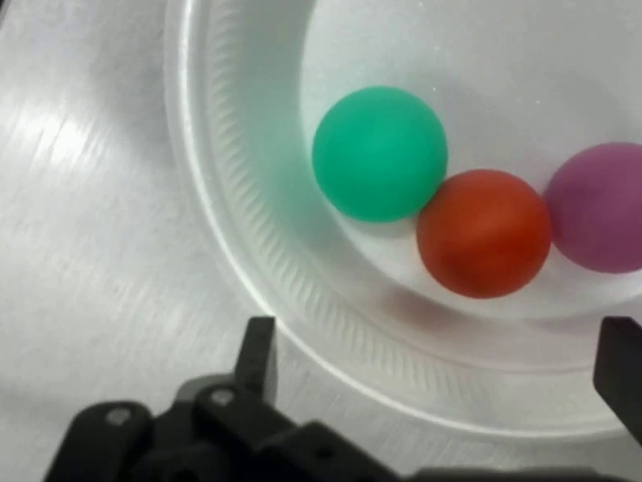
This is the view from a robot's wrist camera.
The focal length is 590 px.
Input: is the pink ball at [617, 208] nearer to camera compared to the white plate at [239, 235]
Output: Yes.
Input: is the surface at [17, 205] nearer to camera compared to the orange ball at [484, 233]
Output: No.
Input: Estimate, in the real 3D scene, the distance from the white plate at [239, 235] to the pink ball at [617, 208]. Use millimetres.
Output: The distance is about 109 millimetres.
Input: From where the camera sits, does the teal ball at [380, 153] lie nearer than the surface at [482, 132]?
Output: Yes.
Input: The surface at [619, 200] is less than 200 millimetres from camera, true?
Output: Yes.
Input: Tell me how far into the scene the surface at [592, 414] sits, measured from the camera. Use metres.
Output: Estimated at 0.196 metres.
